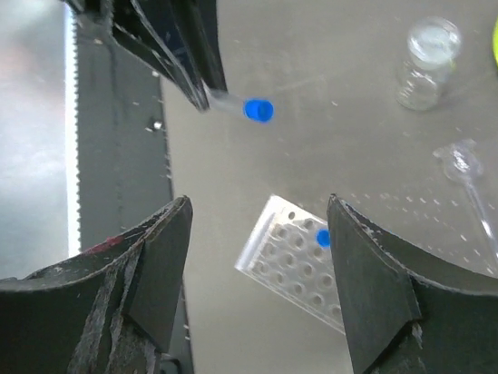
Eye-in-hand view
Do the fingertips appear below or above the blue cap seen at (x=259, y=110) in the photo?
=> below
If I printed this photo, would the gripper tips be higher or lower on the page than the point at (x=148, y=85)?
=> lower
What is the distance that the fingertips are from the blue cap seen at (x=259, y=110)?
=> about 7.4cm
